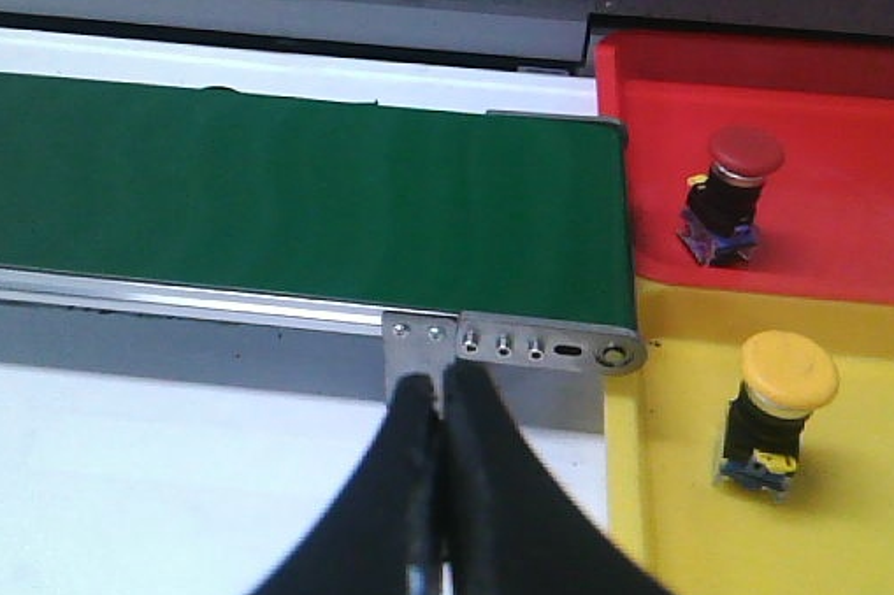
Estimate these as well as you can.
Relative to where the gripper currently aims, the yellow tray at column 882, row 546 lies 18.4 cm to the right and 19.3 cm down.
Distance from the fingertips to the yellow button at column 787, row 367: 26.9 cm.
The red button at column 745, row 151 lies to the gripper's right.
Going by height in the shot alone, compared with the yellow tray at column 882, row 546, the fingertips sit higher.
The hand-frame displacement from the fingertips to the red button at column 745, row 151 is 15.5 cm to the right, 6.1 cm down and 33.0 cm forward.
